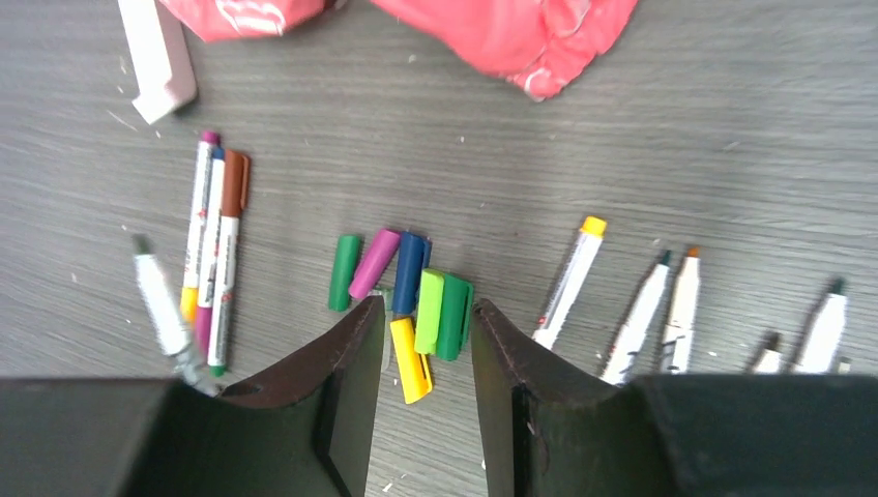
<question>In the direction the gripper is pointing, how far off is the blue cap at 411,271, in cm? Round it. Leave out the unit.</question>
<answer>6</answer>
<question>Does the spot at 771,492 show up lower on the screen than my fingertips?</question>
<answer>yes</answer>
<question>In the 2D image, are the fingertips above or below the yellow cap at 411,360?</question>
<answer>above</answer>
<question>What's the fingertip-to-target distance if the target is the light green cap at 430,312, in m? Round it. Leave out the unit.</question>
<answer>0.07</answer>
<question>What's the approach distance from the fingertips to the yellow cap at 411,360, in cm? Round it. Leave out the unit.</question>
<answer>2</answer>
